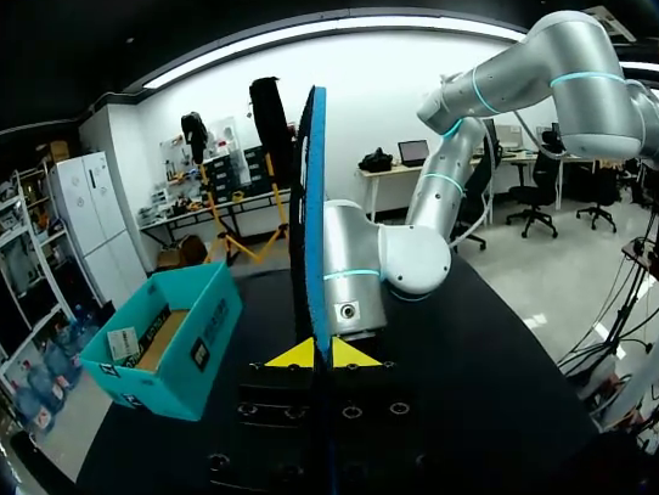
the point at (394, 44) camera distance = 2.36 m.
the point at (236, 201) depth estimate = 2.59 m.
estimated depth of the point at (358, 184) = 2.98 m.
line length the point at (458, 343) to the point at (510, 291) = 1.52 m.
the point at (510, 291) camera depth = 1.53 m.
